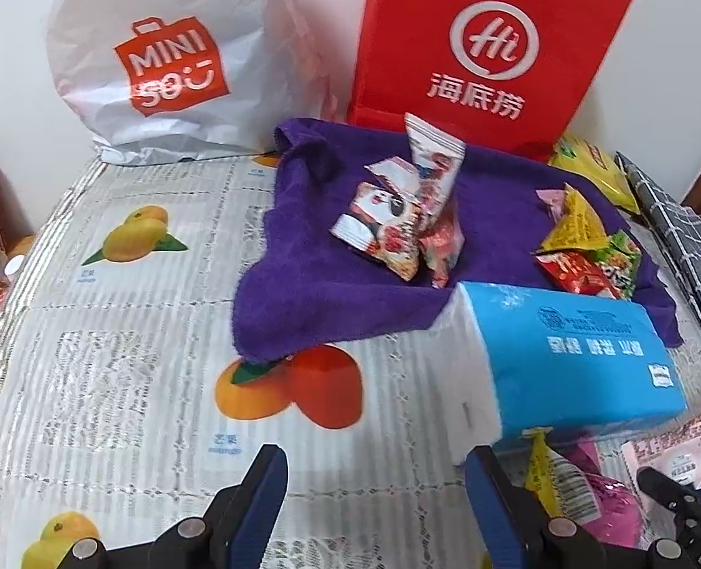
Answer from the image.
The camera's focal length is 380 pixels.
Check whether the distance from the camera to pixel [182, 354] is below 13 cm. no
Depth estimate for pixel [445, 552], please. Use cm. Approximately 15.0 cm.
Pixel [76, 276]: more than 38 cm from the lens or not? no
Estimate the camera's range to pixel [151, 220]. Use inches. Roughly 11.2 in.
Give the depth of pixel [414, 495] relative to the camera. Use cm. About 17.0 cm from the camera.
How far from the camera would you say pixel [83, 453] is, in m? It's about 0.158 m away.
